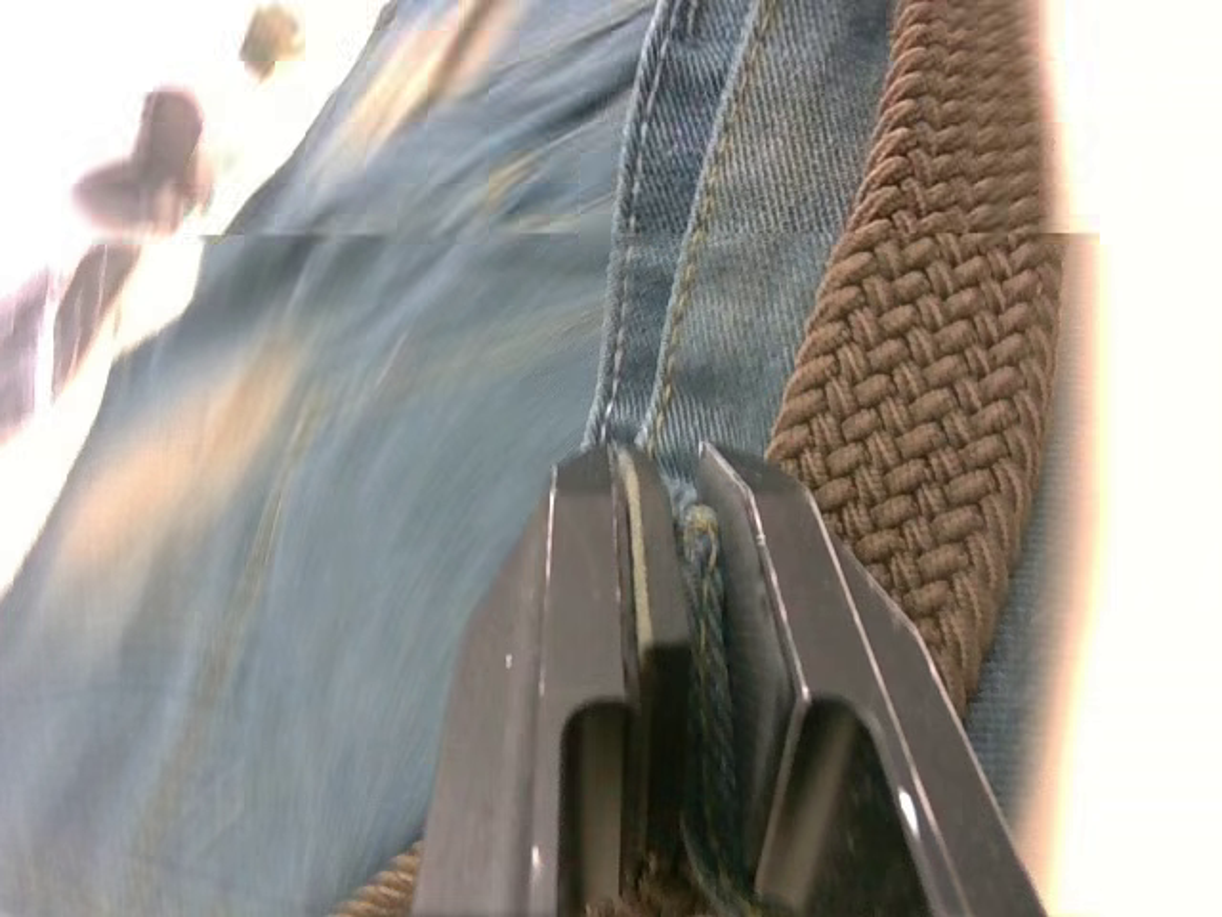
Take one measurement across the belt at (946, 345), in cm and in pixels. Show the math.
Actual span ≈ 3.0 cm
Endpoints: (812, 310), (1052, 373)
Span in pixels = √((1052 - 812)² + (373 - 310)²) = 248 px
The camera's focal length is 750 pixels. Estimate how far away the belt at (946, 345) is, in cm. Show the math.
Distance = focal length · actual span / span in pixels = 750 · 3.0 / 248 = 9.1 cm
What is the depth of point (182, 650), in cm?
15.2
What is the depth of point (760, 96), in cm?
12.2
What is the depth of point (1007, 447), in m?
0.087
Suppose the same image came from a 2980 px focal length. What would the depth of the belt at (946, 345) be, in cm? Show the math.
Distance = focal length · actual span / span in pixels = 2980 · 3.0 / 248 = 36.0 cm
